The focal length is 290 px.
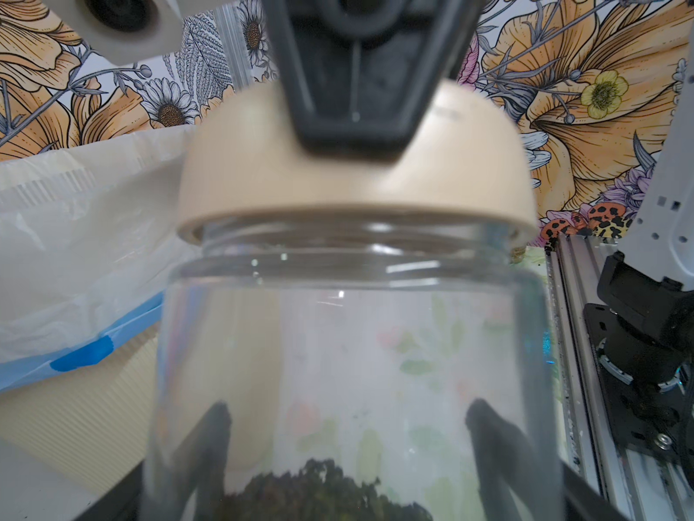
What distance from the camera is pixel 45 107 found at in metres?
0.44

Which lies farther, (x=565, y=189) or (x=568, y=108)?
(x=565, y=189)

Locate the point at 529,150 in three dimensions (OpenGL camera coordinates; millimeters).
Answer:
(353, 200, -551)

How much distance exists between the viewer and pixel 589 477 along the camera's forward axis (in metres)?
0.27

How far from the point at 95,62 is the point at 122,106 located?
66 millimetres

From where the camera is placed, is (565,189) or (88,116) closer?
(88,116)

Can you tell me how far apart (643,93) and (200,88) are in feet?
2.74

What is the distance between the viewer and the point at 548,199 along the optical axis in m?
0.58

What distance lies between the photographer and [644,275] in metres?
0.26

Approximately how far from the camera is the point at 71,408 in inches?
8.80

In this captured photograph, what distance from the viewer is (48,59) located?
44.0 cm

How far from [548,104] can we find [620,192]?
0.668ft

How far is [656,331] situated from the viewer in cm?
26.3

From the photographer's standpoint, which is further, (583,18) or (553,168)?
(553,168)

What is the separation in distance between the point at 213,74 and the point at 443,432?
32.71 inches

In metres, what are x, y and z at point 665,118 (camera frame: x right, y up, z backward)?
(0.508, 0.212, -0.448)

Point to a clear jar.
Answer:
(351, 352)

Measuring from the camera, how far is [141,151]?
13.78 inches
